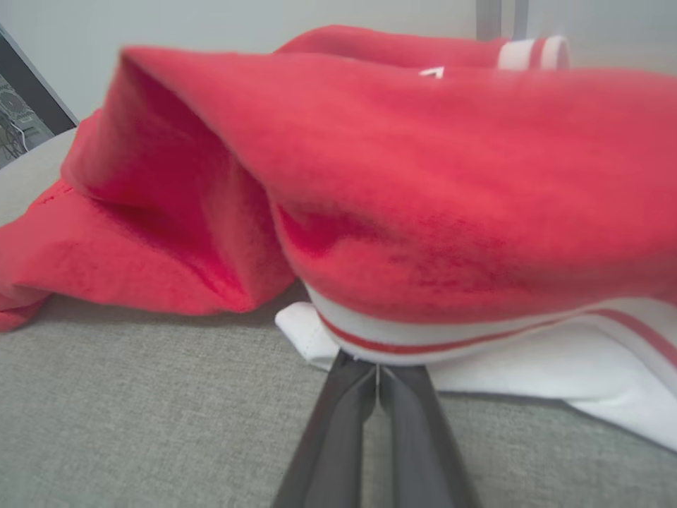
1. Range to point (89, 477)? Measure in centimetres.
Approx. 11.9 centimetres.
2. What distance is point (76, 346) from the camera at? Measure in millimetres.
Approx. 158 millimetres.
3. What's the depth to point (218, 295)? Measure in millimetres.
Approx. 123 millimetres.
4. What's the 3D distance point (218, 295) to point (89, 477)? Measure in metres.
Approx. 0.073 metres.
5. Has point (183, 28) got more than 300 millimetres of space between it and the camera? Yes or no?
Yes.
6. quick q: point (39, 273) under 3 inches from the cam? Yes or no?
No.
